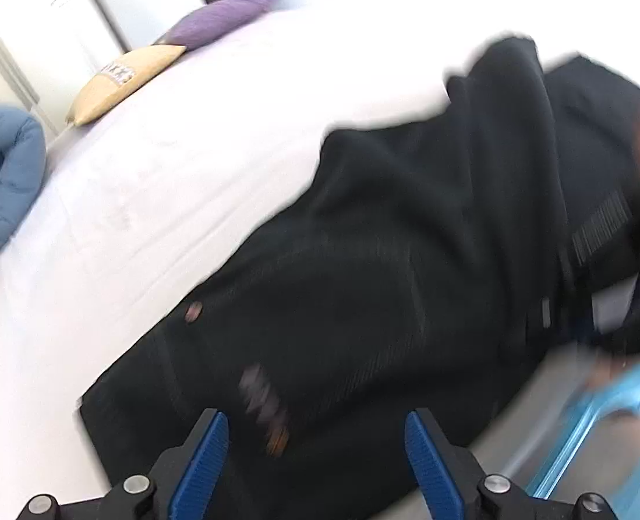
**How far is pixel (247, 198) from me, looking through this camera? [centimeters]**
34 cm

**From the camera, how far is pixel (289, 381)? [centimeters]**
17 cm

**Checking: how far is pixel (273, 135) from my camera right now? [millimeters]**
405 mm

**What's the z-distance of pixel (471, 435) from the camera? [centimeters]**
15 cm

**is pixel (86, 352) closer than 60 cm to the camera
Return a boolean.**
True

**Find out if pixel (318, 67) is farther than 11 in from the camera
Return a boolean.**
True

